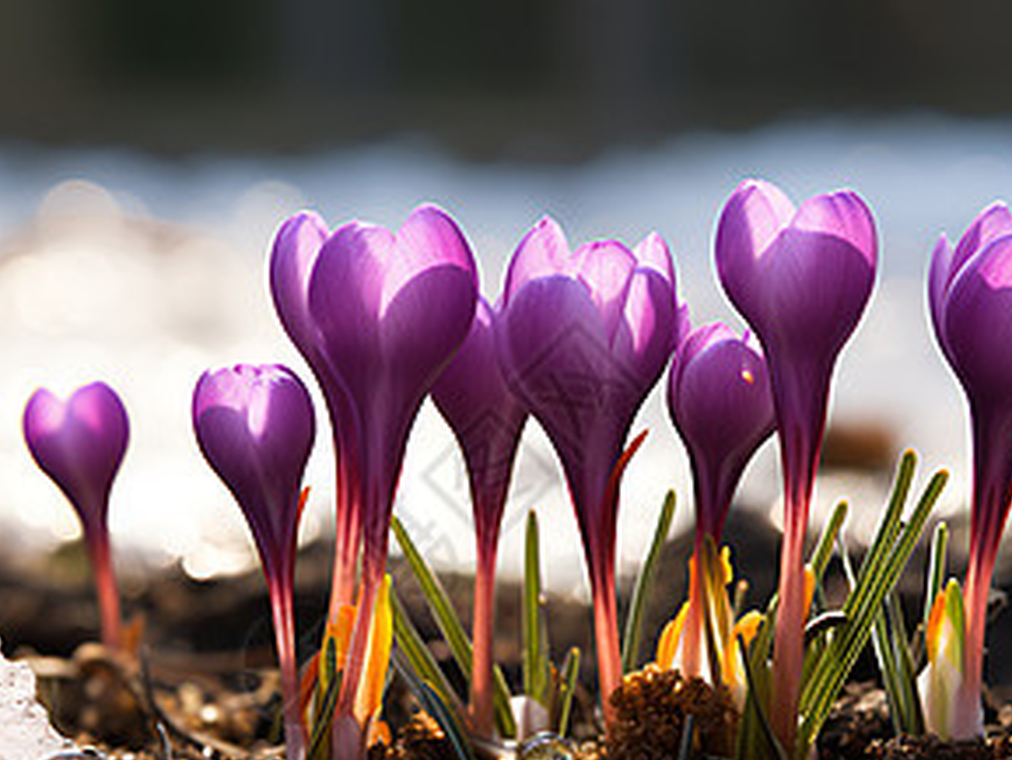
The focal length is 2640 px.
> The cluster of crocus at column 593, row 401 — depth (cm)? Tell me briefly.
It's 47.8cm away.
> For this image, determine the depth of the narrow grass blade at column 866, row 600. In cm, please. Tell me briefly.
Roughly 48.9cm.
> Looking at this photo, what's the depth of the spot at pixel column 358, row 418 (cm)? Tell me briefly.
Around 47.3cm.
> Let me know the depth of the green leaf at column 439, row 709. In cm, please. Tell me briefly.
It's about 48.8cm away.
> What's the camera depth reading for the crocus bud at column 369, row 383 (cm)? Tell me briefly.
Estimated at 46.8cm.
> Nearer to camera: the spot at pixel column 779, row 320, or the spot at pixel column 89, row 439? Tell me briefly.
The spot at pixel column 779, row 320 is closer.
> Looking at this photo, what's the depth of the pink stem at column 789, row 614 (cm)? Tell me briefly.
48.0cm or so.
